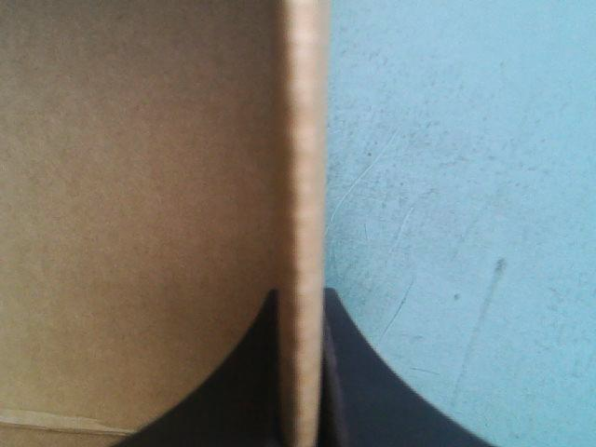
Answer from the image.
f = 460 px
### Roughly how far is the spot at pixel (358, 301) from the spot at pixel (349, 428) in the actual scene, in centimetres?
26.4 cm

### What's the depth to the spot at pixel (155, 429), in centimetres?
6.1 cm

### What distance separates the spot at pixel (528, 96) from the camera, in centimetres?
33.7 cm

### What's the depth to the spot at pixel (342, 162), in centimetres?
33.4 cm

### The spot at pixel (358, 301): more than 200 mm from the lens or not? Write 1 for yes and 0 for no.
1

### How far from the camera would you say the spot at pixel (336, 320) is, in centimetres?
10.3 cm

